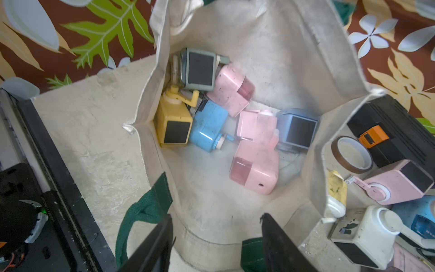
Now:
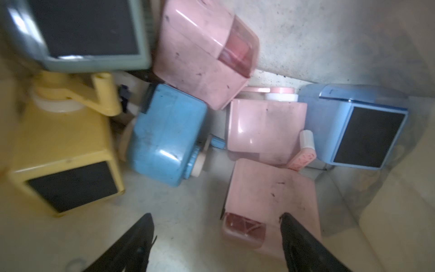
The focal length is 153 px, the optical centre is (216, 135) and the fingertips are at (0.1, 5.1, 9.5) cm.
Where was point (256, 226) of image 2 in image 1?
[248, 163]
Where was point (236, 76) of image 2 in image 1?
[243, 99]
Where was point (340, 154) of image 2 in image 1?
[288, 138]
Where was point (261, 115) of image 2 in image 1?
[254, 120]
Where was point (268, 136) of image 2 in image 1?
[257, 130]
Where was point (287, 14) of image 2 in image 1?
[267, 78]
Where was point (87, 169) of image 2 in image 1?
[184, 124]
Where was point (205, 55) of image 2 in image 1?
[232, 89]
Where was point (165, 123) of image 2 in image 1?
[209, 116]
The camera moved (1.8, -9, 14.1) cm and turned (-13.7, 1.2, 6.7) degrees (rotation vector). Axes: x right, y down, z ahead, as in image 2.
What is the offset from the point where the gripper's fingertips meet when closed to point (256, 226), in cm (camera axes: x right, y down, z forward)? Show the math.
In image 1: (248, 163)
Lens distortion: small
With the camera's turn undone = (248, 163) rotated by (13.7, -1.2, -6.7) degrees = (245, 122)
Disparity in y = 122 - 226 = -104 px
Pixels from centre = 122 - 135 = -13 px
Depth = (focal length * move down - pixels from centre * move ahead) / disparity = (153 * (-9) - (-13) * 14.1) / (-104) = (-1377 - (-183.3)) / (-104) = -1193.7 / (-104) = 11.5 cm
Right of the camera: about 3.0 cm
Down from the camera: about 6.4 cm
From the fingertips = (right, down, depth) - fingertips = (3.0, 6.4, 11.5) - (0.1, 5.1, 9.5) = (2.9, 1.3, 2.0) cm
Is that point where the fingertips would close? no
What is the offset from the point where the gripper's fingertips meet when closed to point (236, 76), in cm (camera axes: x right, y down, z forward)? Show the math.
In image 1: (243, 99)
Lens distortion: small, but non-square pixels can throw off triangulation
Depth by eye: about 12.3 cm
Right of the camera: about 1.6 cm
Down from the camera: about -4.5 cm
From the fingertips = (right, down, depth) - fingertips = (1.6, -4.5, 12.3) - (0.1, 5.1, 9.5) = (1.5, -9.6, 2.8) cm
Is that point where the fingertips would close? no
